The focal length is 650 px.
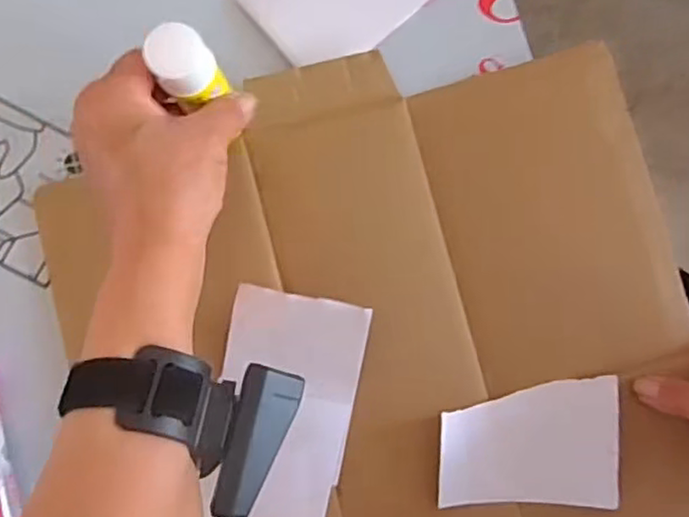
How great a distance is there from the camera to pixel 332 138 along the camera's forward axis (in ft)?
1.36

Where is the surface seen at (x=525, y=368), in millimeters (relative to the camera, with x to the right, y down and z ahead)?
(114, 68, 394)

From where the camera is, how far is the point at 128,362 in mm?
280

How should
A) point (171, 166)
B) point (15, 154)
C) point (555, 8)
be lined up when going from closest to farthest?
point (171, 166) → point (15, 154) → point (555, 8)

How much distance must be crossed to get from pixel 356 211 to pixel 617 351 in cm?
18.3

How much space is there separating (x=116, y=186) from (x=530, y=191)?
23.6 centimetres

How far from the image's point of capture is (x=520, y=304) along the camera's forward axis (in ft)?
1.30

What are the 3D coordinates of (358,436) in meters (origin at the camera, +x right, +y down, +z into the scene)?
(0.011, 0.107, 0.394)

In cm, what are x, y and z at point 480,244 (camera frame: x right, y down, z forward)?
(8.7, -0.9, 40.3)

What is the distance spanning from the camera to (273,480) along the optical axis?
0.39 m

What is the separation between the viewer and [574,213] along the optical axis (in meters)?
0.39

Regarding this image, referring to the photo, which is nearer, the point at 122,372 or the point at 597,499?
the point at 122,372

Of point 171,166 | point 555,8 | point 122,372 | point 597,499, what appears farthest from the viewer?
point 555,8

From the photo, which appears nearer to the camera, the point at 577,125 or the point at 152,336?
the point at 152,336

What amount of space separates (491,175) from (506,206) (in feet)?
0.07

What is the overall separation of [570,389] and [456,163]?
0.512 ft

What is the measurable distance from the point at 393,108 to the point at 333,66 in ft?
0.15

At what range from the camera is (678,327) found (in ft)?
1.24

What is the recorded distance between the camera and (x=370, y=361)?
40.3cm

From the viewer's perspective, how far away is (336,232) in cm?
41.4

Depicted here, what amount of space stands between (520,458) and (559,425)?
0.03 meters

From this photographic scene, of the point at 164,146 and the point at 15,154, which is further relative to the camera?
the point at 15,154

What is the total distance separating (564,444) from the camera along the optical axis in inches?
14.89
